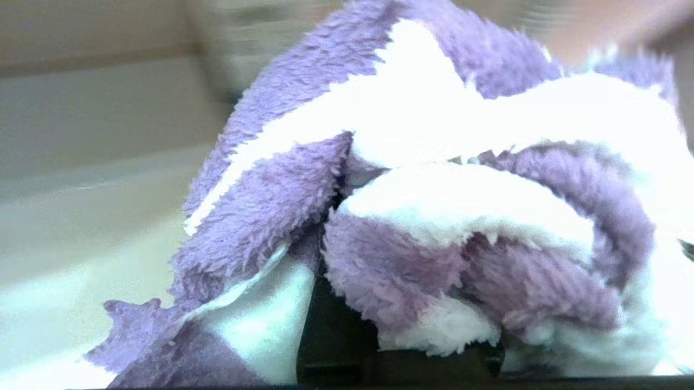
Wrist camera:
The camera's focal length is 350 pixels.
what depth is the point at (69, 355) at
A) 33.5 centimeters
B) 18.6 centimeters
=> A) 33.5 centimeters
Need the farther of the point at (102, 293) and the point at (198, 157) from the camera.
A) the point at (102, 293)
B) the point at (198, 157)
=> A) the point at (102, 293)
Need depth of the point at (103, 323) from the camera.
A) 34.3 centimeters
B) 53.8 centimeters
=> A) 34.3 centimeters
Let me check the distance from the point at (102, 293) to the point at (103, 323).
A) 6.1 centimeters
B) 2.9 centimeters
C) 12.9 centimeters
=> B) 2.9 centimeters
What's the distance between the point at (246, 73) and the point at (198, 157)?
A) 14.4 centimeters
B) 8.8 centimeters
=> B) 8.8 centimeters
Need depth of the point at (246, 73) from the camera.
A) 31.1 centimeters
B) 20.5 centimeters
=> A) 31.1 centimeters
